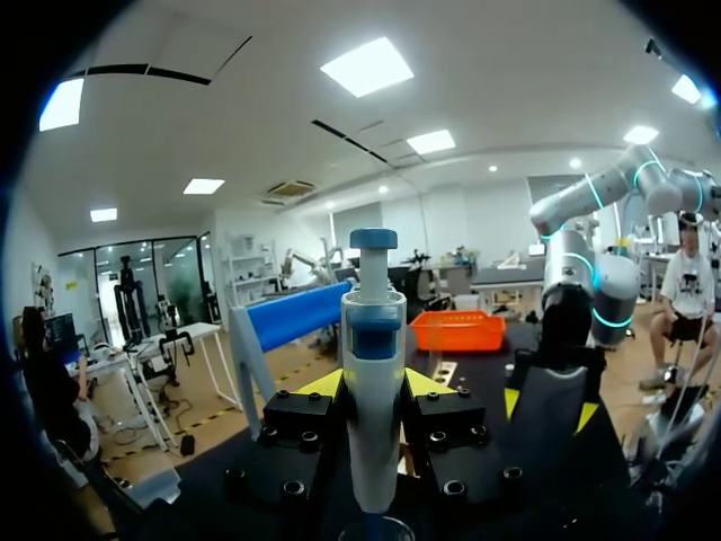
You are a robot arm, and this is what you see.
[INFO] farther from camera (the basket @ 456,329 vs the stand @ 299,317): the basket
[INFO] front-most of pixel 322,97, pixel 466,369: pixel 466,369
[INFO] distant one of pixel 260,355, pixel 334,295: pixel 334,295
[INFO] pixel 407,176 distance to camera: 418.4cm
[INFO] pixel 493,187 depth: 455.3cm
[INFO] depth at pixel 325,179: 409.0cm
